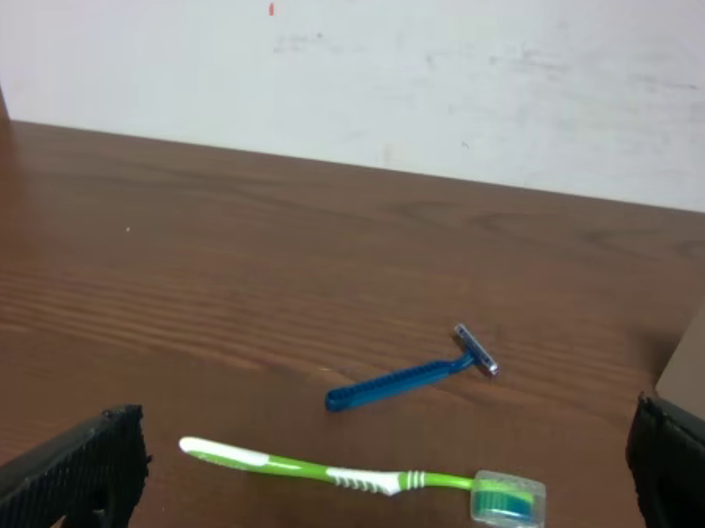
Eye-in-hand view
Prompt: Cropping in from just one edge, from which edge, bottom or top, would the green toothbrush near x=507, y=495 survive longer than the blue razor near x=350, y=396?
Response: top

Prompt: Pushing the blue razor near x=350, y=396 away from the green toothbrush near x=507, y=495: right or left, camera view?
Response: left

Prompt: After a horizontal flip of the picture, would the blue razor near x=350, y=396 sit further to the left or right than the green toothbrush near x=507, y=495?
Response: right

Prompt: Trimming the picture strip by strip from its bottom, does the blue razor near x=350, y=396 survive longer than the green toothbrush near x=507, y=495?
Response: yes

